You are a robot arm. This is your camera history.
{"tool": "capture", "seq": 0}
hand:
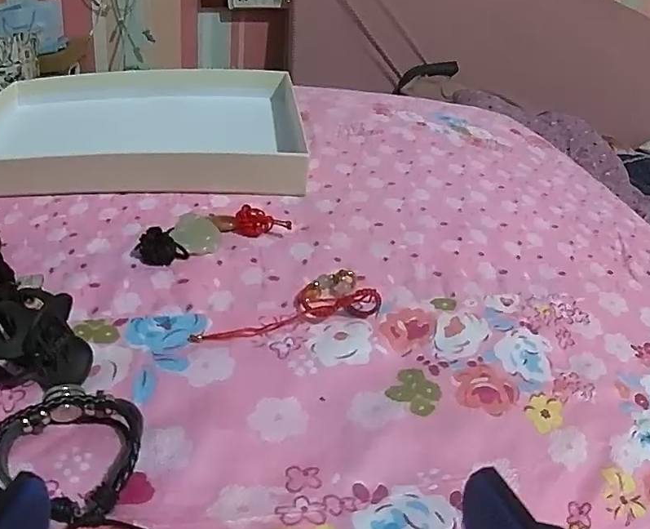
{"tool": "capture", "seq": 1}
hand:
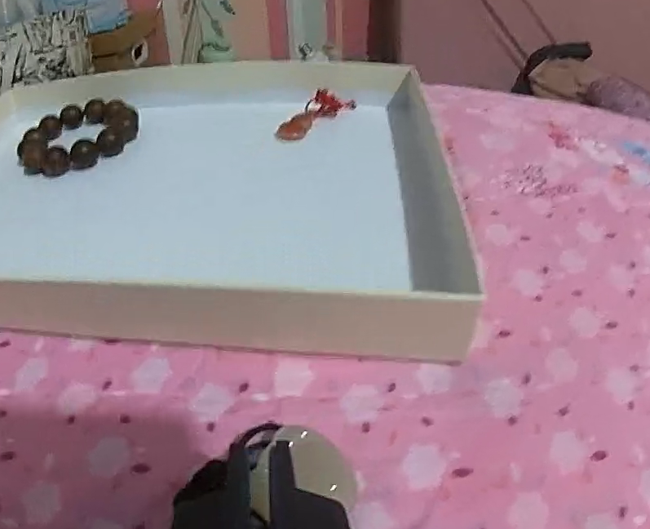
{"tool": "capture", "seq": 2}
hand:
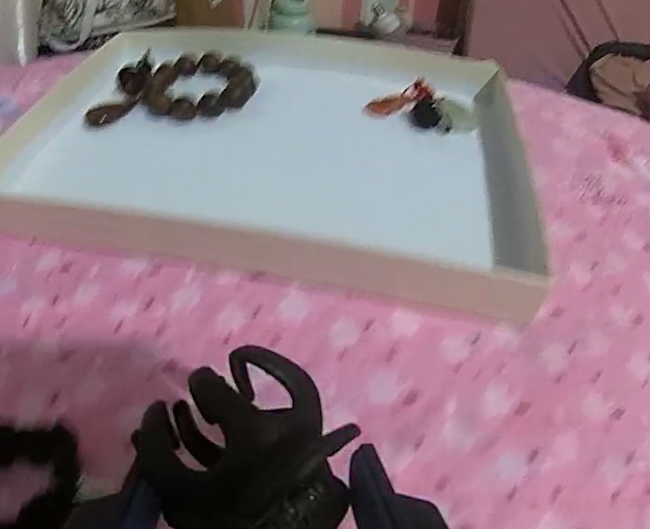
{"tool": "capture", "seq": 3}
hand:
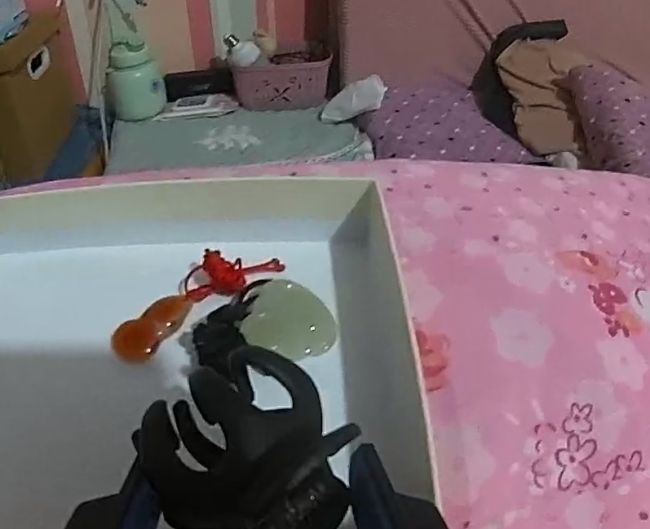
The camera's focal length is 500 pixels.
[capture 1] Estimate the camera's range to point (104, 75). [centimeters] Around 34.8 cm.
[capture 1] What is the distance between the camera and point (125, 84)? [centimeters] Around 35.2 cm.
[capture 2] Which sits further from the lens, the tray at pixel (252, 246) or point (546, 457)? The tray at pixel (252, 246).
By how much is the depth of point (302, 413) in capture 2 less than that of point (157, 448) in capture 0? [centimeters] 7.5 cm.
